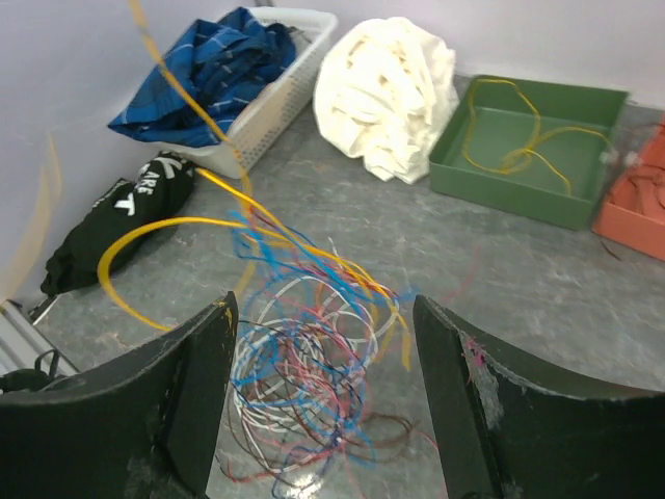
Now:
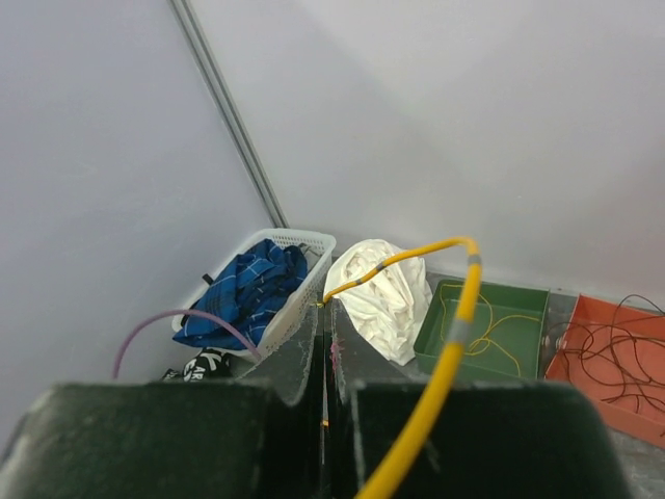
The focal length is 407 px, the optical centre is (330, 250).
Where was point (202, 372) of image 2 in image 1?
[155, 178]
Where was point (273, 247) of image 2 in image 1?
[251, 21]
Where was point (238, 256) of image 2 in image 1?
[199, 22]
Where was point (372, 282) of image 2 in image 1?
[382, 75]
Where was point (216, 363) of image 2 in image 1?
[174, 170]
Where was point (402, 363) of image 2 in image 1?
[410, 180]
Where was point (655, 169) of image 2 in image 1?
out of view
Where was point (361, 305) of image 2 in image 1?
[364, 103]
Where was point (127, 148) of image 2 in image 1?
out of view
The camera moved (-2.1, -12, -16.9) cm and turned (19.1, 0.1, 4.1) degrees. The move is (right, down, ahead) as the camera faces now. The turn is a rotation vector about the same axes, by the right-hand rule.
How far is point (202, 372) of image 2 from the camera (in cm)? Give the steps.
Same point in image 1: (155, 178)
Lens distortion: small
Without the rotation = (155, 178) rotated by (-19.1, -0.1, -4.1) degrees = (154, 328)
Shift in x = 154 − 202 = -48 px
Pixels from centre = 154 − 330 = -176 px
Depth = (focal length × move right − pixels from centre × move ahead) / shift = (407 × (-2.1) − (-176) × (-16.9)) / (-48) = (-854.7 − 2974.4) / (-48) = -3829.1 / (-48) = 79.8 cm
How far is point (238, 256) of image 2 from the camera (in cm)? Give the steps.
Same point in image 1: (199, 22)
Lens distortion: small
Without the rotation = (199, 22) rotated by (-19.1, -0.1, -4.1) degrees = (203, 185)
Shift in y = 185 − 256 = -71 px
Pixels from centre = 185 − 250 = -65 px
Depth = (focal length × move down − pixels from centre × move ahead) / shift = (407 × (-12) − (-65) × (-16.9)) / (-71) = (-4884 − 1098.5) / (-71) = -5982.5 / (-71) = 84.3 cm
